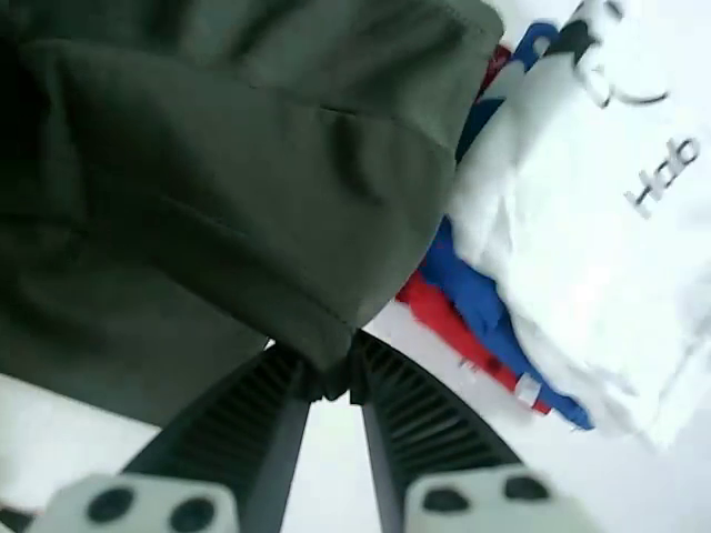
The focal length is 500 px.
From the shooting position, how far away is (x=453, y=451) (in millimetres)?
87

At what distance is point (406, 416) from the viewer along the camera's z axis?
97 millimetres

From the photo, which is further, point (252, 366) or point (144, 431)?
point (144, 431)

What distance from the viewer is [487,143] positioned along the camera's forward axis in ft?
0.615

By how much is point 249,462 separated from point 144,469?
0.016 meters

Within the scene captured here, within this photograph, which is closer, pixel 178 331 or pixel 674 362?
pixel 178 331

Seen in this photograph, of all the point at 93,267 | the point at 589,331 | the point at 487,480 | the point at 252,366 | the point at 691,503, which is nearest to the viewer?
the point at 487,480

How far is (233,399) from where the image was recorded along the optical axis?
10.1 cm

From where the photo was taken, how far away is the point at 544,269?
0.187 m

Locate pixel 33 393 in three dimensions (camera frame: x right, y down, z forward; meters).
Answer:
(-0.113, 0.043, 0.171)

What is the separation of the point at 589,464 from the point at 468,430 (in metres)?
0.267

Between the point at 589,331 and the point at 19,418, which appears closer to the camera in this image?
the point at 19,418

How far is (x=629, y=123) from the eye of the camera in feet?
0.697

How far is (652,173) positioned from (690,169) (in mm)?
27

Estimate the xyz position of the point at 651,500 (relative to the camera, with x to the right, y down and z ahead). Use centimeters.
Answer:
(19.8, 16.2, 34.7)

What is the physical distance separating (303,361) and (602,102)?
16.2 centimetres

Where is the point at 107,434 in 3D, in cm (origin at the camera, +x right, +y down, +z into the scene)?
(-9.3, 6.1, 18.2)

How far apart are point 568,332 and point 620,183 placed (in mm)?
69

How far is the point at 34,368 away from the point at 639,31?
268 millimetres

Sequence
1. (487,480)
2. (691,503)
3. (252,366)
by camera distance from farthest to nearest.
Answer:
(691,503), (252,366), (487,480)

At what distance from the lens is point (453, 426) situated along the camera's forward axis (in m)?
0.094

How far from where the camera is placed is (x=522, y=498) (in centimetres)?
7.4

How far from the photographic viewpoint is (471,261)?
0.183 metres
